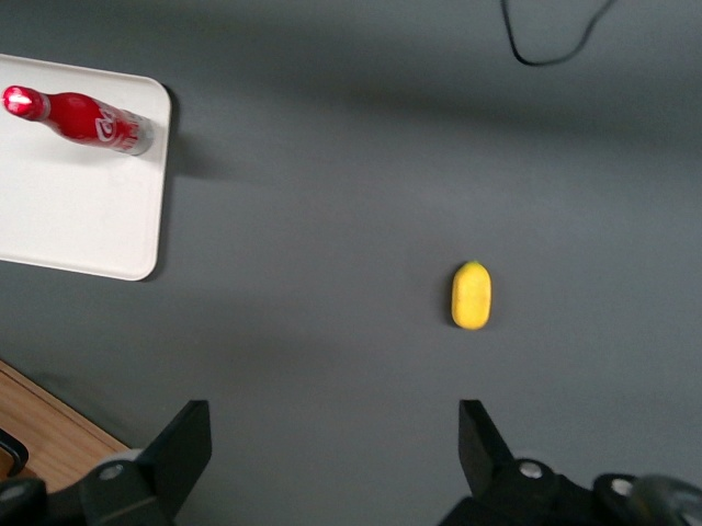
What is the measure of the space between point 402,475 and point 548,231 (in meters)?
0.400

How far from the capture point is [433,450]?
60.3cm

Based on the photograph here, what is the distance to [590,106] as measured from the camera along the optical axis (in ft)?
1.751

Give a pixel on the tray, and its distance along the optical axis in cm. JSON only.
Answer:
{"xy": [76, 209], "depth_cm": 56.8}

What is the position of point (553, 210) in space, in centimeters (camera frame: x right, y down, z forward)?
(25.9, -6.9, 55.3)

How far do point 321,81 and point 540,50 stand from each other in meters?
0.277

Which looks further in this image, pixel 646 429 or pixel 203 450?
pixel 646 429

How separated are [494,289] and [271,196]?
0.323m

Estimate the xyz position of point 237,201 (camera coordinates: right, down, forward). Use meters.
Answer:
(-0.158, -0.083, 0.562)

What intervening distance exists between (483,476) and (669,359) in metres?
0.621

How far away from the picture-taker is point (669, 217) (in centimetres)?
55.0

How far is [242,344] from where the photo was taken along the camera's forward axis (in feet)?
1.930

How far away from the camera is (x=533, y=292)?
0.568 m

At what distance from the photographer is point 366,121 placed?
1.781ft

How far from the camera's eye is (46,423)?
0.568m

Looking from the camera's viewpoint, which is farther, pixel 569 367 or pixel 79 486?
pixel 569 367

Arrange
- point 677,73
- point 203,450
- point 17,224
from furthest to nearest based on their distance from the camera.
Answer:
point 17,224
point 677,73
point 203,450

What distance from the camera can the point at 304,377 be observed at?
1.944 feet
